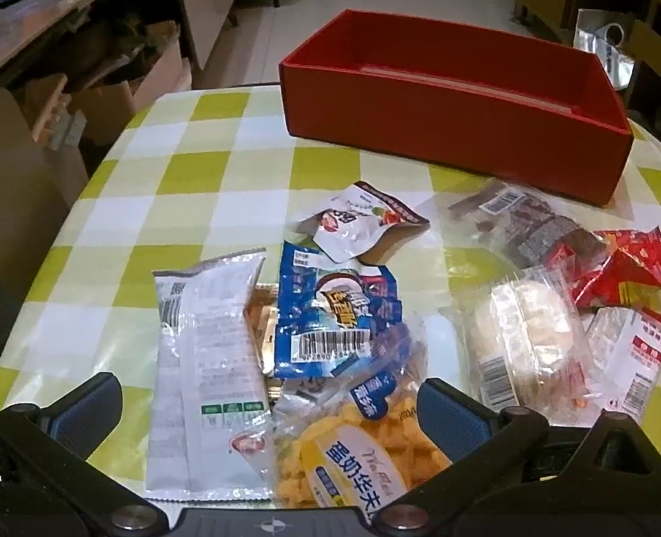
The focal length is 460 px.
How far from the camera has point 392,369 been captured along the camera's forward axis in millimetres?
189

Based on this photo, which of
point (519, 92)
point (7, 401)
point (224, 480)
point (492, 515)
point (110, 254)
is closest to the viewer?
point (492, 515)

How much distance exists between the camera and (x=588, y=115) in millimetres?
395

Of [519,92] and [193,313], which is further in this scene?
[519,92]

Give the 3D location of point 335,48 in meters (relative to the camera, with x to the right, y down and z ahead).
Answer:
(0.011, -0.230, 0.442)

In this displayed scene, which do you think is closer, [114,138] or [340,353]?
[340,353]

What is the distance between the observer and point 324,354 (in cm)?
22.5

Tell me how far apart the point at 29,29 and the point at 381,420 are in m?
0.444

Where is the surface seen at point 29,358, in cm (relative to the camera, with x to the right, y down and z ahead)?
(-20.0, 6.1, 25.5)

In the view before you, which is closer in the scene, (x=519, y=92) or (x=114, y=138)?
(x=519, y=92)

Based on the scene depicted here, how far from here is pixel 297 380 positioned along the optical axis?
0.220 metres

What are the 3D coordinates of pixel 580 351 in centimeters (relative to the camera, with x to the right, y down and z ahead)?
(12.9, 4.1, 20.6)

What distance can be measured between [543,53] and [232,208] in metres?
0.357

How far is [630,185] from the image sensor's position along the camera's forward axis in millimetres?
351

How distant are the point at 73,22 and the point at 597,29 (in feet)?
3.390

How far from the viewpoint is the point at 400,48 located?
1.540 ft

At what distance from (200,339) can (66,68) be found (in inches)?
23.61

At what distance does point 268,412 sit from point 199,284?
0.082m

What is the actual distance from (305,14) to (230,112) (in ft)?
3.703

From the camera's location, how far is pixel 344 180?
35.6 cm

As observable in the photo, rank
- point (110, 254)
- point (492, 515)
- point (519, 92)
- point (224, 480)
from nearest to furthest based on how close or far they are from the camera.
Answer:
point (492, 515), point (224, 480), point (110, 254), point (519, 92)

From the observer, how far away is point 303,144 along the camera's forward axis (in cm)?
38.7

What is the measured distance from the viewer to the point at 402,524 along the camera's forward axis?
0.058m
